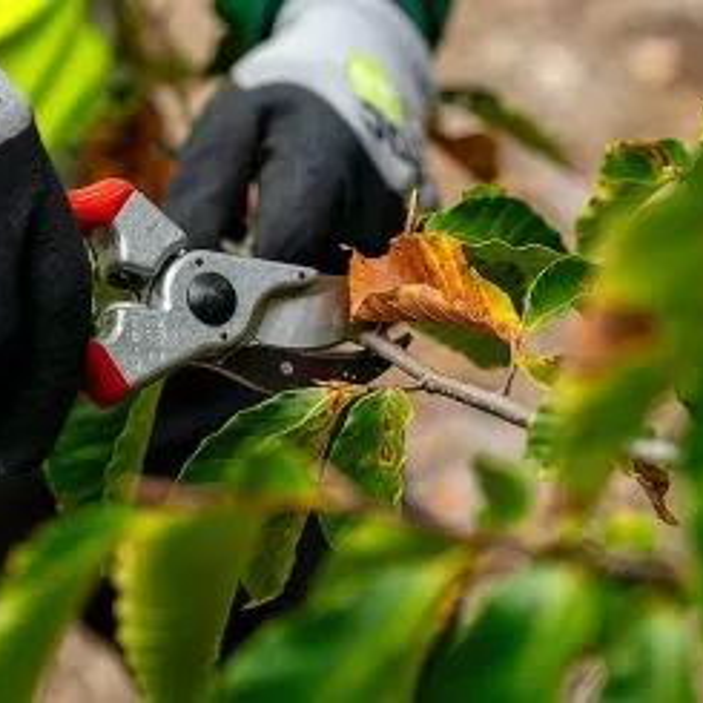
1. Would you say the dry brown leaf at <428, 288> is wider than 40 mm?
No
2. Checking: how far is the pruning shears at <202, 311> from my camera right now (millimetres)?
Approximately 904 mm.
